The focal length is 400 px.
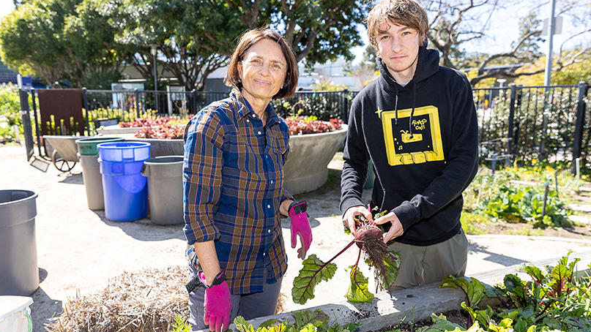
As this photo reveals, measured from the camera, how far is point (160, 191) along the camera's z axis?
5.25m

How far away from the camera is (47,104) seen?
10552 millimetres

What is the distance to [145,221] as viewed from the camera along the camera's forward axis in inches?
218

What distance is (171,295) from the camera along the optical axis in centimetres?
244

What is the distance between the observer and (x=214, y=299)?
5.04 feet

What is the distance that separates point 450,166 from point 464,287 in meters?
0.58

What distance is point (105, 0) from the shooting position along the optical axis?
21.4 metres

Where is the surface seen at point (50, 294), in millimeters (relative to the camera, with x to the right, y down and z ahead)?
(-2186, 1145, 3524)

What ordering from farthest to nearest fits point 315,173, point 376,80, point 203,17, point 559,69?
point 559,69, point 203,17, point 315,173, point 376,80

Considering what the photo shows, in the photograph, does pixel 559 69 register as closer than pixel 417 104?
No

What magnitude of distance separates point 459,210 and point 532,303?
20.0 inches

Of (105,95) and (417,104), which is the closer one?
(417,104)

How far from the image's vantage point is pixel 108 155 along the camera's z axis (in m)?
5.17

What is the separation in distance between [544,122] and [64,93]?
40.7 ft

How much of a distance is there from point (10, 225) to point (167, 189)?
2.22 metres

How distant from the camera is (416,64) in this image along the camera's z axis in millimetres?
1847

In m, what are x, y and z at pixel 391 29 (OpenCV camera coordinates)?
(0.42, -0.60, 1.74)

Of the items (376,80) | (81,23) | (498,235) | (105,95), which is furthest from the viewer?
(81,23)

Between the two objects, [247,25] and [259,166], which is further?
[247,25]

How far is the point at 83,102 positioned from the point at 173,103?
778cm

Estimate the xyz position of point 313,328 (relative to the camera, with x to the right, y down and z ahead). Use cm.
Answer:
(6, 56, 135)

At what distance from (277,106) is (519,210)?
8.29 meters

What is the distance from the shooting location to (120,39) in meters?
21.6
